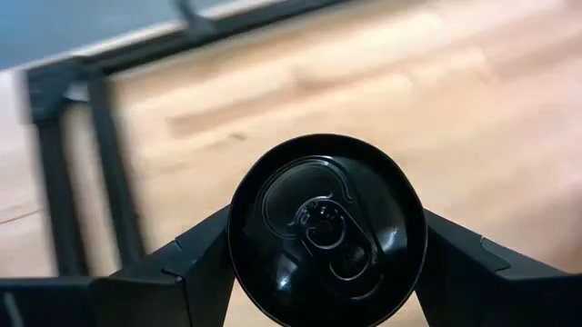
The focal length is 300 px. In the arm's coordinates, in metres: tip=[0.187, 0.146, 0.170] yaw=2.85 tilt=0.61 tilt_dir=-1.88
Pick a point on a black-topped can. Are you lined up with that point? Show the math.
Black-topped can: pixel (326, 229)
Going straight down, the gripper lands at: (320, 217)
Offset right in the picture ≈ 0.000 m
Offset up in the picture ≈ -0.005 m
Picture right, in the arm's axes = (cos(yaw), sin(yaw)) = (cos(2.85), sin(2.85)) = (-0.958, 0.287)
Picture up, in the arm's axes = (-sin(yaw), cos(yaw)) = (-0.287, -0.958)
Move = offset right · picture right + offset up · picture up = 0.000 · (-0.958, 0.287) + (-0.005) · (-0.287, -0.958) = (0.001, 0.005) m
Target = tip + move = (0.187, 0.146) + (0.001, 0.005) = (0.188, 0.151) m
Length of the move = √(0.001² + 0.005²) = 0.005 m
Lined up (within 0.02 m)? 0.005 < 0.02, so yes
